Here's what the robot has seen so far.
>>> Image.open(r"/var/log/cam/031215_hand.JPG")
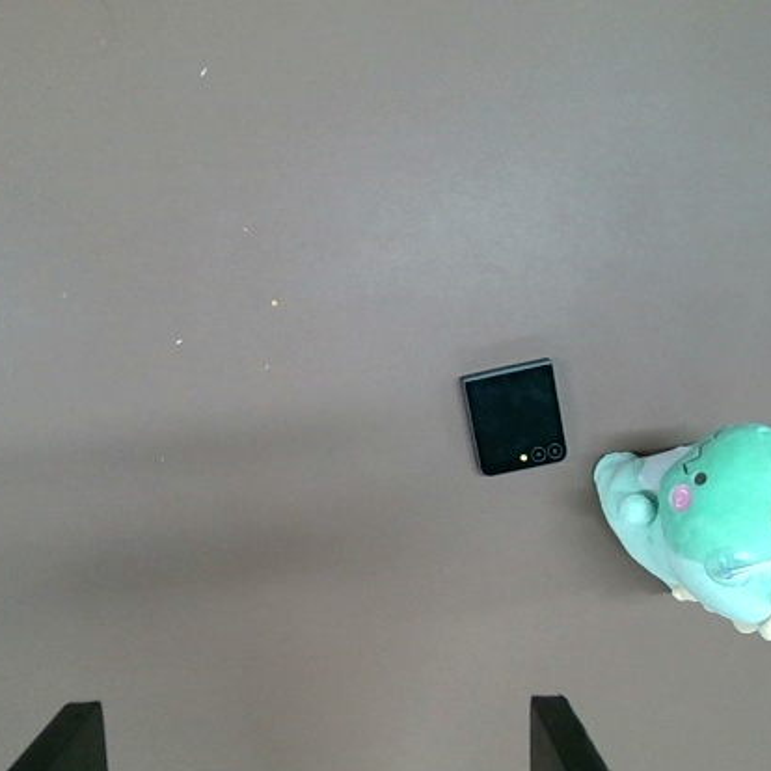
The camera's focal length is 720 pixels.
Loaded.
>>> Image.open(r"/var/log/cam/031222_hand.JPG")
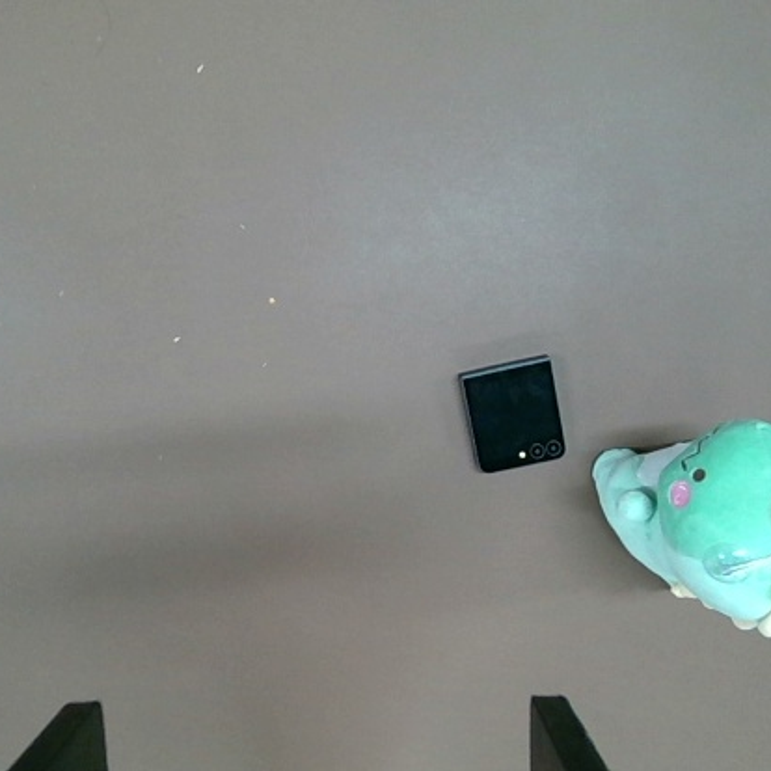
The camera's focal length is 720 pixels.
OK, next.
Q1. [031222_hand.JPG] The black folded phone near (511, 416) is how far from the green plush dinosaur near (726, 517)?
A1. Best guess: 188 mm.

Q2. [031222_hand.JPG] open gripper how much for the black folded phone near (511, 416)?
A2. Around 72 mm across.

